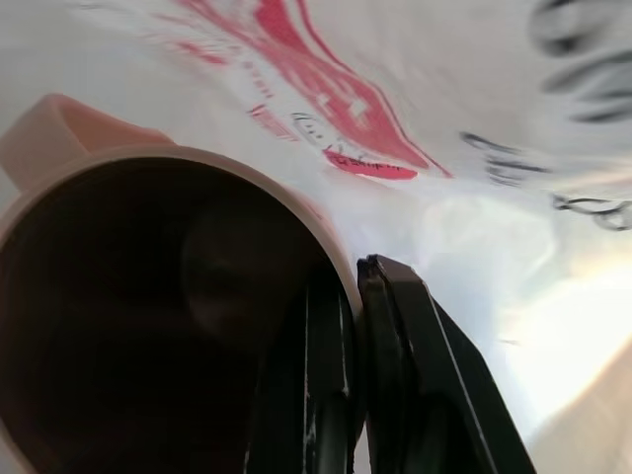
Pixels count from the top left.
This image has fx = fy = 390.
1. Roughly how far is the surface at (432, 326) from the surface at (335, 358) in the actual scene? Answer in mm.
18 millimeters
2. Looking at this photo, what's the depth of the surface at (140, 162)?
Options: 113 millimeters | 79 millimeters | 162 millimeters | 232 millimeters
79 millimeters
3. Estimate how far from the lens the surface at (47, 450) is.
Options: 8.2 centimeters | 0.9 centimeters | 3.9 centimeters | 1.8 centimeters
8.2 centimeters
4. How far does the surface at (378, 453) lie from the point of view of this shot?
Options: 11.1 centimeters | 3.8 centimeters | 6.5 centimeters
6.5 centimeters
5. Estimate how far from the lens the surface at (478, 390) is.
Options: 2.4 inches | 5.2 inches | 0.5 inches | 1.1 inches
2.4 inches
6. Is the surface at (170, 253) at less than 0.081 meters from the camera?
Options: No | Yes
No
